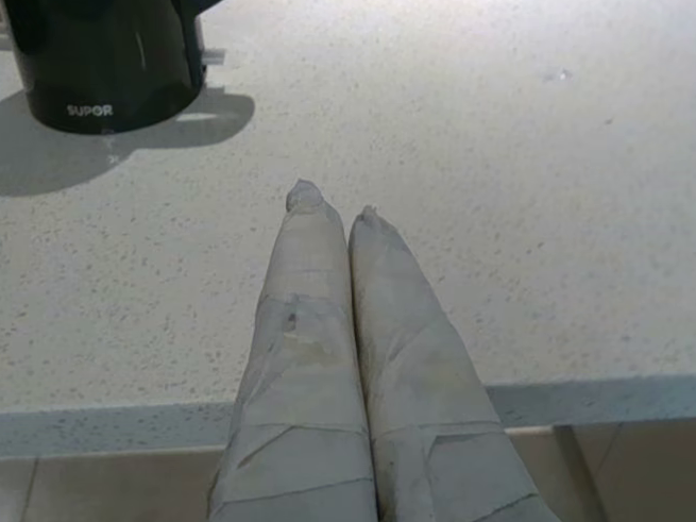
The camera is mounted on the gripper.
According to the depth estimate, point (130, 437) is 13.5 inches from the camera.
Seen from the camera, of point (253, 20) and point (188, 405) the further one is point (253, 20).
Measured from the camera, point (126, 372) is 13.7 inches away.
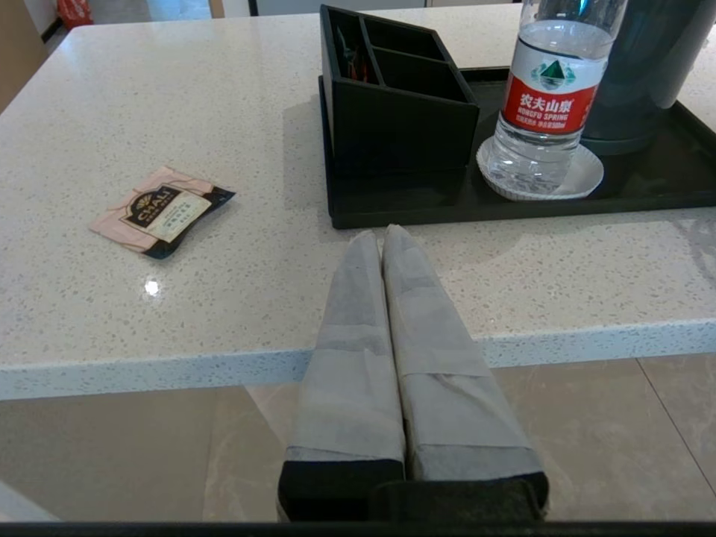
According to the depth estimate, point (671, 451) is 44.5 inches from the camera.
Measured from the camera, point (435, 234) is 15.1 inches away.
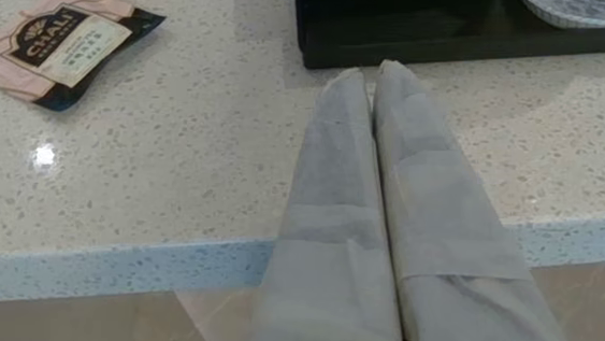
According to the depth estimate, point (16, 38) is 16.0 inches from the camera.
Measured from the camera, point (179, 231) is 12.6 inches away.
